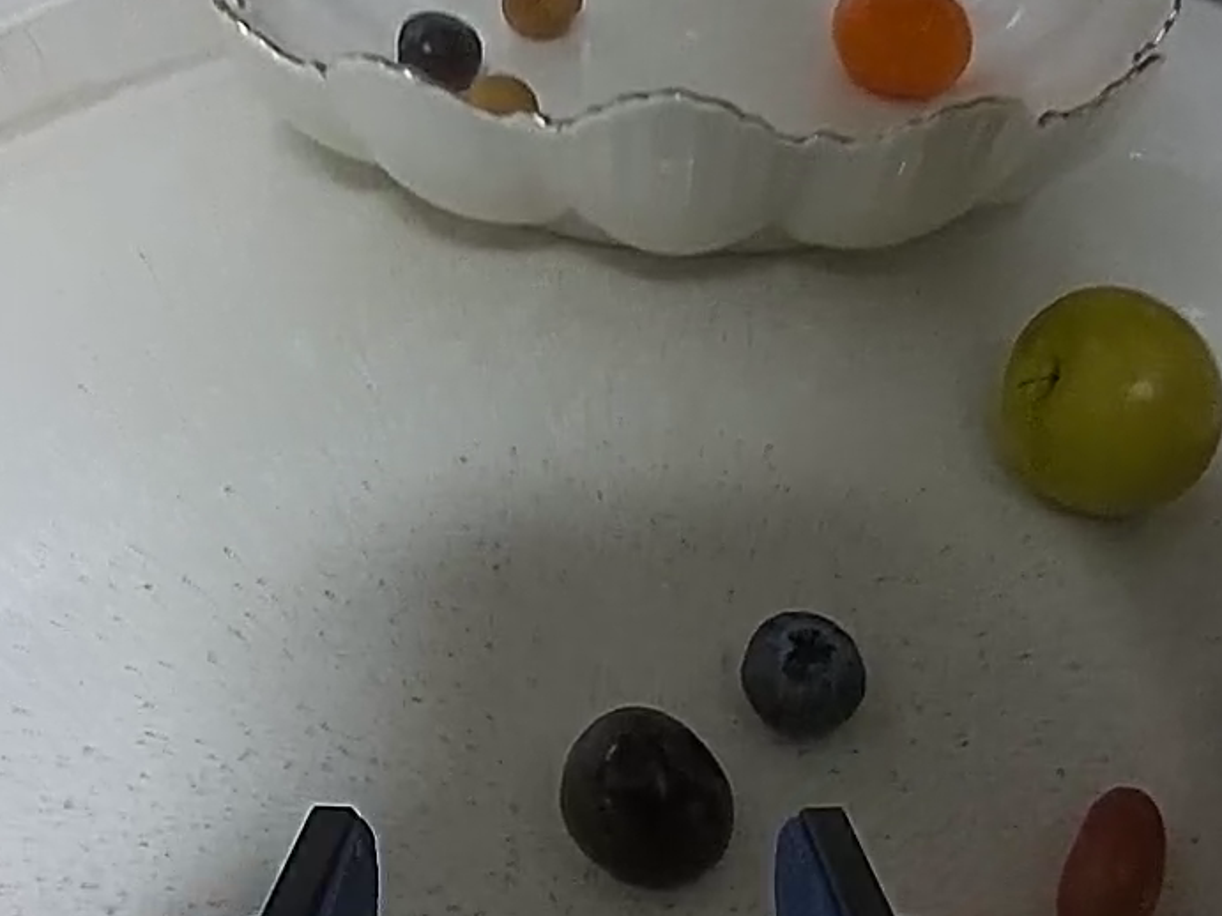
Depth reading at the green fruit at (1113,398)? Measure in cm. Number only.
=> 19.2
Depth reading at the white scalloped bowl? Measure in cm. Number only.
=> 19.3
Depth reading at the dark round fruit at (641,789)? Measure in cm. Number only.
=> 16.1
